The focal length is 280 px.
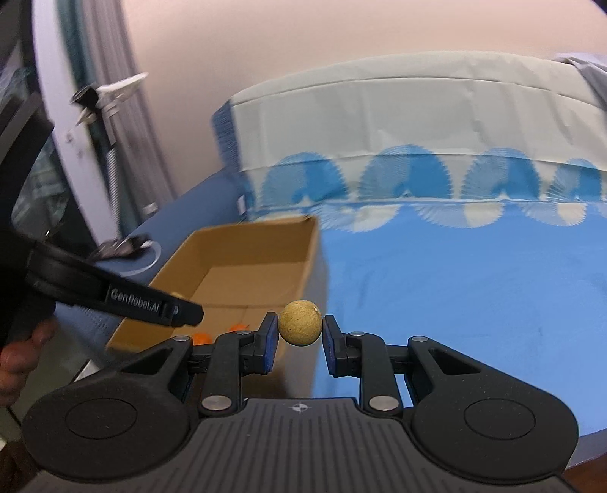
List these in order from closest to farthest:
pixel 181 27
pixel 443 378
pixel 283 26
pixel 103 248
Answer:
pixel 443 378, pixel 103 248, pixel 283 26, pixel 181 27

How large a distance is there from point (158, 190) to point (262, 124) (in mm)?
605

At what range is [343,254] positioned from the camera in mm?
643

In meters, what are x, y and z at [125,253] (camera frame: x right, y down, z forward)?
(-0.356, 0.000, 0.497)

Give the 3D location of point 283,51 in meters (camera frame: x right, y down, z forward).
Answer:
(-0.061, -0.684, 0.784)

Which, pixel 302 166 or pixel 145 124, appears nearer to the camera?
pixel 302 166

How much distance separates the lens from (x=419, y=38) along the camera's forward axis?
25.11 inches

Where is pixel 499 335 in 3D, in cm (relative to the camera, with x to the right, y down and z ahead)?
(31.0, 12.7, 35.2)

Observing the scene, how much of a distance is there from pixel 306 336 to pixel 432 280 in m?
0.442

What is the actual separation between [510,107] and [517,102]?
0.033 m

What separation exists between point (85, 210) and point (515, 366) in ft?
4.965

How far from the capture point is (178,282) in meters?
0.536

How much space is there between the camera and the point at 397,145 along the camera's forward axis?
27.78 inches

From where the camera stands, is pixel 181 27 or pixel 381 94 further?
pixel 181 27

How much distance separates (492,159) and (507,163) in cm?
5.0

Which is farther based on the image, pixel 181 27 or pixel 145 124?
pixel 145 124

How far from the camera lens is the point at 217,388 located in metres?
0.063

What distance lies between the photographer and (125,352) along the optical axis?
332mm

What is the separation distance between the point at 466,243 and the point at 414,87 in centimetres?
43.7

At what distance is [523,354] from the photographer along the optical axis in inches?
12.06

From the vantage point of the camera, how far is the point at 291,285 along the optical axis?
0.548m

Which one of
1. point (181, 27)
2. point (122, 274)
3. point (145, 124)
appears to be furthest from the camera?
point (145, 124)

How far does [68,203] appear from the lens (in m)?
1.155
